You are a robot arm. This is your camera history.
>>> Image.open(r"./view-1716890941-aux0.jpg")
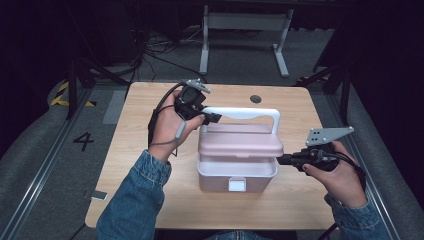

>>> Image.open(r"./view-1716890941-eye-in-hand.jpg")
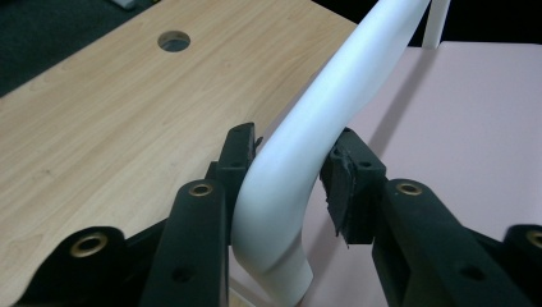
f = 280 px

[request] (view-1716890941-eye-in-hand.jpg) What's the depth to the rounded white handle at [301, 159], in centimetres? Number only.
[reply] 8.9
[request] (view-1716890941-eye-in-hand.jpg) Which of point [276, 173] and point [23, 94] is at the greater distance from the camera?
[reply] point [23, 94]
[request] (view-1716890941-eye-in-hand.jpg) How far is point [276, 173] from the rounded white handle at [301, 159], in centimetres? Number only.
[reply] 0.9
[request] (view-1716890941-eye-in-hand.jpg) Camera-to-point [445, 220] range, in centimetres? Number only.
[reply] 6.4
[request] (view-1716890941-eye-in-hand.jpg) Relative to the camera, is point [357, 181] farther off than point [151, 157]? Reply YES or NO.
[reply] NO.
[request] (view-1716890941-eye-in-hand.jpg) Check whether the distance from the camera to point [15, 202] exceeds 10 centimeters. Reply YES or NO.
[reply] YES.
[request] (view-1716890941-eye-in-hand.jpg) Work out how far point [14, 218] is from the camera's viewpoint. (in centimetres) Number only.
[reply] 28.4
